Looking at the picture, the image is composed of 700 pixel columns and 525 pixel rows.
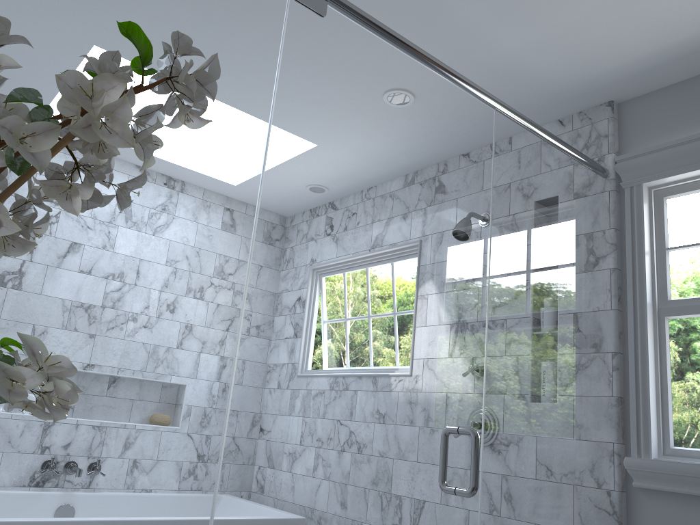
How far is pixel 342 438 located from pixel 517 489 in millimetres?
1330

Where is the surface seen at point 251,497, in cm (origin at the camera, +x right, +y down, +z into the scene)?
(-79, 190, 489)

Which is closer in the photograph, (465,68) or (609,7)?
(609,7)

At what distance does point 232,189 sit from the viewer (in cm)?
622

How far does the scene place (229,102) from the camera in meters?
5.63

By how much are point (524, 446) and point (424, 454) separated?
0.74 meters

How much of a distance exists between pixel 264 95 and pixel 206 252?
1.60 meters

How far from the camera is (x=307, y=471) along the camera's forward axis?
4691mm

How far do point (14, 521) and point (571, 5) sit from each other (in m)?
3.97

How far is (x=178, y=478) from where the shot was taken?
4.73 m

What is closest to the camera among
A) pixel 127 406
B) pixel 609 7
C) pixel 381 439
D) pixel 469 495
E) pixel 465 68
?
pixel 469 495

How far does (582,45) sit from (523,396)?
3.10m

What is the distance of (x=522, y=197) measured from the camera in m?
5.84

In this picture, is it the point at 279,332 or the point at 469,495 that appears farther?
the point at 279,332

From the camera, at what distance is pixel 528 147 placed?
6.16 meters

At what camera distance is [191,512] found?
4595mm

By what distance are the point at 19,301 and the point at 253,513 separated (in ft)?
8.49

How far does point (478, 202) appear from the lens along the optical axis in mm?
5826

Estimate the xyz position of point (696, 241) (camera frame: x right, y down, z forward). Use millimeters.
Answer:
(8161, -490, 14261)

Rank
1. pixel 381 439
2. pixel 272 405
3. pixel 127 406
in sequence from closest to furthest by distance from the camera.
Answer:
pixel 381 439
pixel 127 406
pixel 272 405

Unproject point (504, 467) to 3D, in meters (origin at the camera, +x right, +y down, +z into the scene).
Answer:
(1.10, 1.45, 4.29)

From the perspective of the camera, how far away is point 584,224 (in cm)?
579

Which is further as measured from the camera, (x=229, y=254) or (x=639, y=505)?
(x=229, y=254)
